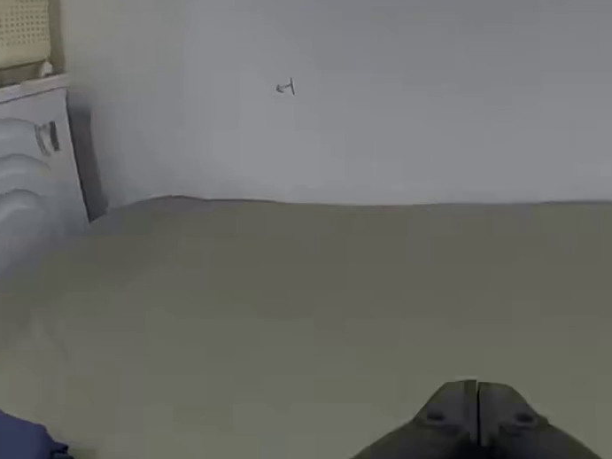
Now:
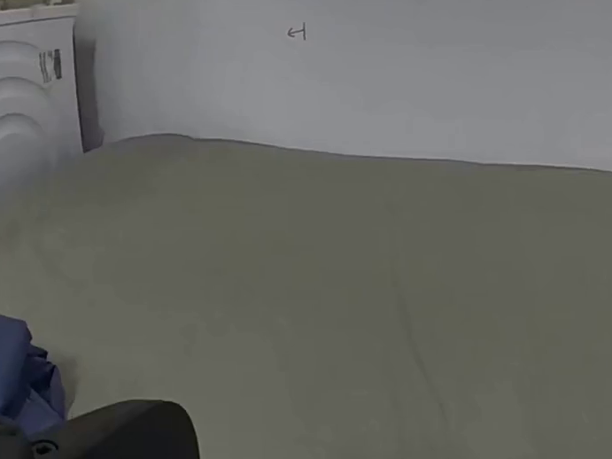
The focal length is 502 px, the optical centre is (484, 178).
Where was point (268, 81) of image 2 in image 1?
[262, 137]
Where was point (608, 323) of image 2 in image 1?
[603, 378]
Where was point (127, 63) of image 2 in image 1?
[123, 127]
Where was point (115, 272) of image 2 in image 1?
[126, 355]
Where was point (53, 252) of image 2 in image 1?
[66, 336]
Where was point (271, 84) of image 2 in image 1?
[265, 140]
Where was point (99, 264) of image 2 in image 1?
[110, 347]
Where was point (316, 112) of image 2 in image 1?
[312, 164]
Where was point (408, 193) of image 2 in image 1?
[406, 246]
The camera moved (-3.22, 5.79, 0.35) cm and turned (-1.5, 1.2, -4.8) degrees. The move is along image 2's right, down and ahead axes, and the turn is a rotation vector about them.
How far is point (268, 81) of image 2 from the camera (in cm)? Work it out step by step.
Match in image 1: (262, 137)
Lens distortion: too large to triangulate
Depth by eye ≈ 112.5 cm
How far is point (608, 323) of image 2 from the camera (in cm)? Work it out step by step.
Match in image 1: (603, 378)
Lens distortion: too large to triangulate
Depth by eye ≈ 51.6 cm
